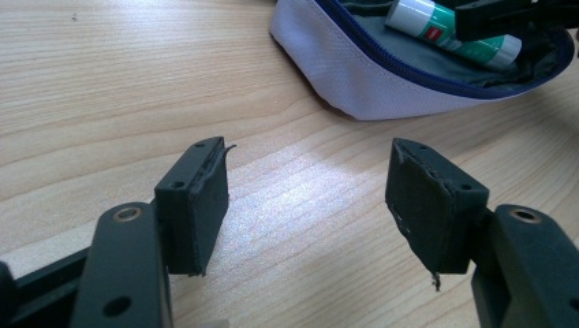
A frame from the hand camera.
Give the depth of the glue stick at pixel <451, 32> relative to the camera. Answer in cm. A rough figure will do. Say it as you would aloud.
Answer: twenty-one centimetres
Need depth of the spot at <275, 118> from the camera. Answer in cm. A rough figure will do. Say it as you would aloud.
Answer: fifteen centimetres
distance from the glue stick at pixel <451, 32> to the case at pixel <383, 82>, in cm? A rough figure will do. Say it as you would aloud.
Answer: twelve centimetres
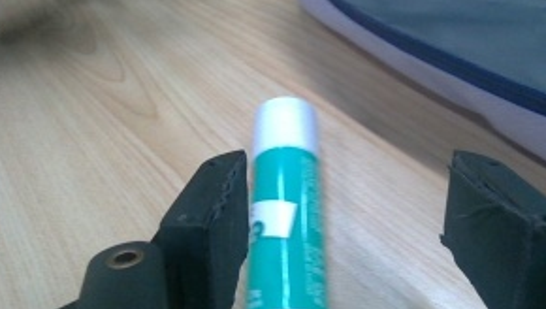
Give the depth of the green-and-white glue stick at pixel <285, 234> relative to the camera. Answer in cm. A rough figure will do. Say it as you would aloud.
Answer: twelve centimetres
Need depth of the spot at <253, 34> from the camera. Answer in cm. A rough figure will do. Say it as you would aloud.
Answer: twenty-three centimetres
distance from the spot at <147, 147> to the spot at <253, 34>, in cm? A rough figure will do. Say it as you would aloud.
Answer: nine centimetres
